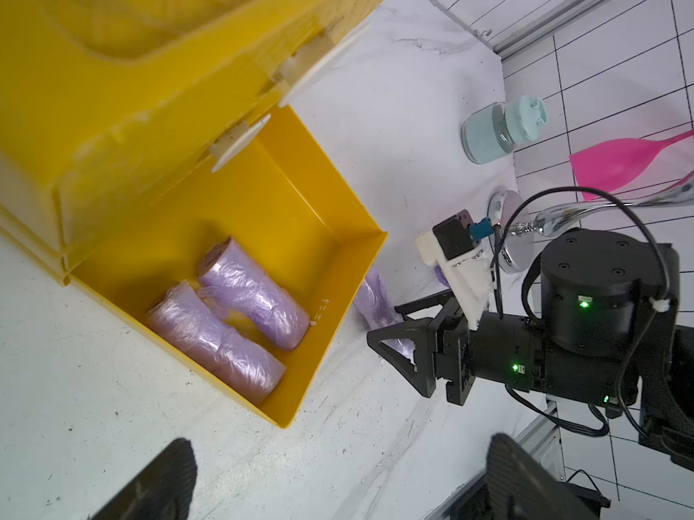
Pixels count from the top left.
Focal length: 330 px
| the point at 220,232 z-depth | 271 mm |
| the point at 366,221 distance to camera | 315 mm |
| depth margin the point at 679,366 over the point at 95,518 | 166 mm |
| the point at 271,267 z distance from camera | 302 mm |
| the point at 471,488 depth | 472 mm |
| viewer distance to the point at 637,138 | 588 mm |
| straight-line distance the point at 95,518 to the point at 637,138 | 794 mm |
